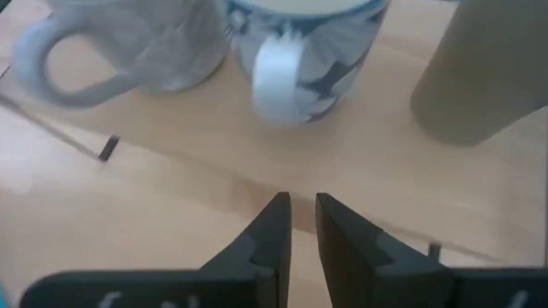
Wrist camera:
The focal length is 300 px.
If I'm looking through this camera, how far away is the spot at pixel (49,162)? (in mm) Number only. 378
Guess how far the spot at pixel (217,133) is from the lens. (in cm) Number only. 21
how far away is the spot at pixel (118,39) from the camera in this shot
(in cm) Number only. 17
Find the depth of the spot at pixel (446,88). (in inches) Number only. 6
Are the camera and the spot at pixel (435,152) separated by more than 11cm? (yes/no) Yes.
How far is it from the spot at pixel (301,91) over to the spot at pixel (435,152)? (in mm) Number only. 110
